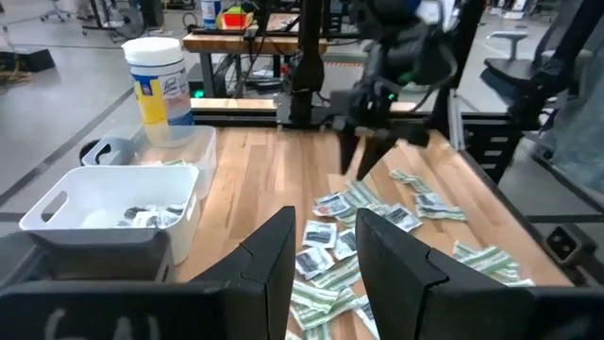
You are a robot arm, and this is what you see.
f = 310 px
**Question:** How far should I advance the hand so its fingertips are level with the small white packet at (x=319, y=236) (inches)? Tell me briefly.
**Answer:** Estimated 12 in.

